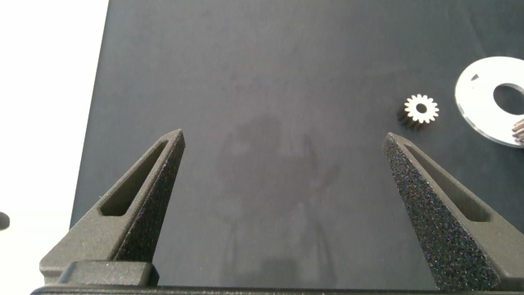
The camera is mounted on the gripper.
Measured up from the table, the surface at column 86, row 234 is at 27.0 cm.
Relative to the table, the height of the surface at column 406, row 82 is 0.0 cm.
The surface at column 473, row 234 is 26.4 cm above the table.
